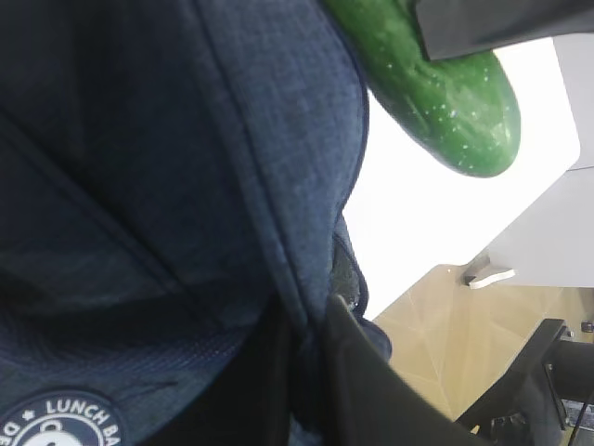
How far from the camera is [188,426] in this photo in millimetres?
65

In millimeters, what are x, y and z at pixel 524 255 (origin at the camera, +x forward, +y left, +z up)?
(1658, -819, -174)

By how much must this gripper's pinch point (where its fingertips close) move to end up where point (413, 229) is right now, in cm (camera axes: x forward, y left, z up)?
(31.9, -10.9, 1.4)

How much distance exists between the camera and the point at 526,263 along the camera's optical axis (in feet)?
5.474

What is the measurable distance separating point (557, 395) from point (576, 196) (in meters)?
1.028

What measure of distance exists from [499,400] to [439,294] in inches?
51.40

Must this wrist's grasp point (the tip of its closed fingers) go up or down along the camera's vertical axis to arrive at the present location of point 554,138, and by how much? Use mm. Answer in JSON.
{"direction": "up", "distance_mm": 135}

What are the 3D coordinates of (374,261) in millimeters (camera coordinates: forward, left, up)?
(400, -68, -47)

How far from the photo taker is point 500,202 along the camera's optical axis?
1.799ft

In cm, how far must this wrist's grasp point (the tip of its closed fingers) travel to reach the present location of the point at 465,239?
41.3

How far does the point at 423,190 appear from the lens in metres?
0.456

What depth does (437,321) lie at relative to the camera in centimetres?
174.8

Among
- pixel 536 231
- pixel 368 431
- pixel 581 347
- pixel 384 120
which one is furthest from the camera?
pixel 536 231

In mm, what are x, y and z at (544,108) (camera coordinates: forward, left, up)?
(663, -355, 143)

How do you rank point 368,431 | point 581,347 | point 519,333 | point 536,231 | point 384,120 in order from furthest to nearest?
1. point 519,333
2. point 536,231
3. point 581,347
4. point 384,120
5. point 368,431

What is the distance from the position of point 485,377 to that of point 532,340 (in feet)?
4.856

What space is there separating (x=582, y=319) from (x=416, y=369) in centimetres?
145.3

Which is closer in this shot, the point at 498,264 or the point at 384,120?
the point at 384,120

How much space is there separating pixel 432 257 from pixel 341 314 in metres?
0.372

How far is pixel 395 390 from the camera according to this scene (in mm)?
75

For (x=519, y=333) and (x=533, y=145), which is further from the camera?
(x=519, y=333)

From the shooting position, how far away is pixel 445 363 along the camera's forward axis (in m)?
1.743

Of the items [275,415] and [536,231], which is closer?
[275,415]

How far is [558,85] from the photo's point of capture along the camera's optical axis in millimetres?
707

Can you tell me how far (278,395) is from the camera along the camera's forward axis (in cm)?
7.6

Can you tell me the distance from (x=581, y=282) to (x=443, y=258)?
4.363 feet

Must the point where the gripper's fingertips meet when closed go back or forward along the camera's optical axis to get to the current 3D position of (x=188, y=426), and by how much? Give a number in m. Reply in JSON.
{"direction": "back", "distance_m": 0.055}
